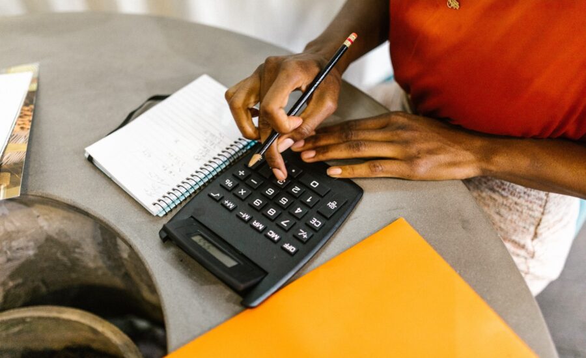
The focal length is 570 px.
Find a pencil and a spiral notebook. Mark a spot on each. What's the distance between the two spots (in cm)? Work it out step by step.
Pencil: at (305, 96), depth ≈ 58.0 cm
Spiral notebook: at (172, 146), depth ≈ 59.7 cm
Gap across the image ≈ 14.7 cm
Depth gap = 59.7 - 58.0 = 1.7 cm
Total distance = √(gap across the image² + depth gap²) = √(14.7² + 1.7²) = 14.8 cm
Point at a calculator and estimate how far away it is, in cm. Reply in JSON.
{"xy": [262, 222], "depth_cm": 52.6}
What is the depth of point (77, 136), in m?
0.611
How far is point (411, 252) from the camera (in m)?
0.524
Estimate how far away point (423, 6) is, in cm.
58.9
